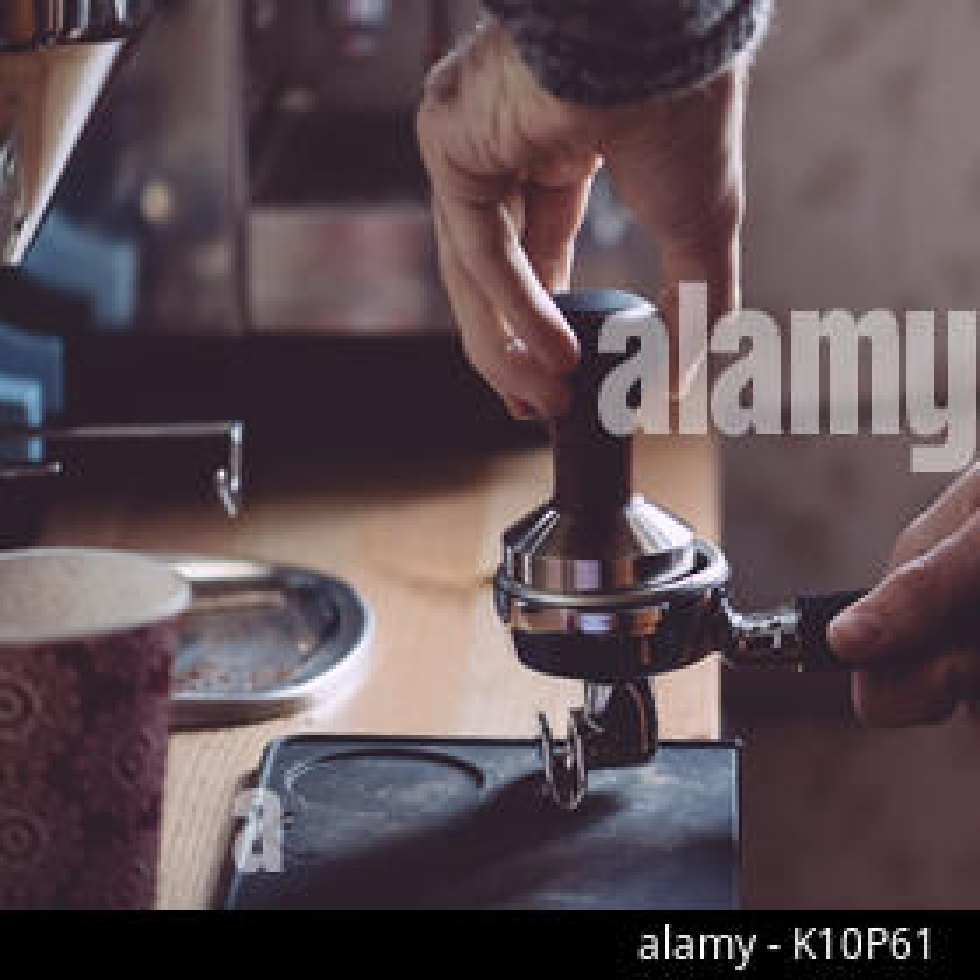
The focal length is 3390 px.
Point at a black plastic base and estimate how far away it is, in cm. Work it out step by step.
Location: (495, 827)
Endpoints: (257, 848), (736, 834)
Apparent span = √((736 - 257)² + (848 - 834)²) = 479 px
Actual span ≈ 14.5 cm
Distance from the camera = focal length · actual span / apparent span = 3390 · 14.5 / 479 = 102.6 cm
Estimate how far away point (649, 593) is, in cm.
97.6
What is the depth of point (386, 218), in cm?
141.7
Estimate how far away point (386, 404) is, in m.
1.446
